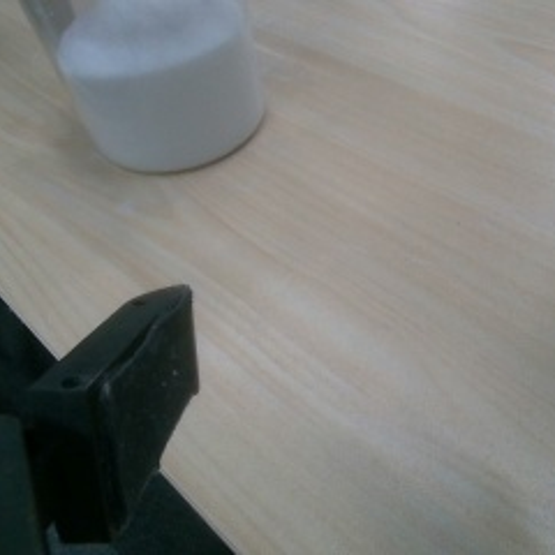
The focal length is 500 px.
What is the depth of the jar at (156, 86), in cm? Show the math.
Physical size ≈ 7.4 cm
Edges: (70, 86), (260, 86)
Size in pixels = 260 - 70 = 190 px
Depth = focal length * physical size / size in pixels = 500 * 7.4 / 190 = 19.5 cm
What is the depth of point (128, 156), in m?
0.212
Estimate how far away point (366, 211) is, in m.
0.196
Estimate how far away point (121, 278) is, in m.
0.184
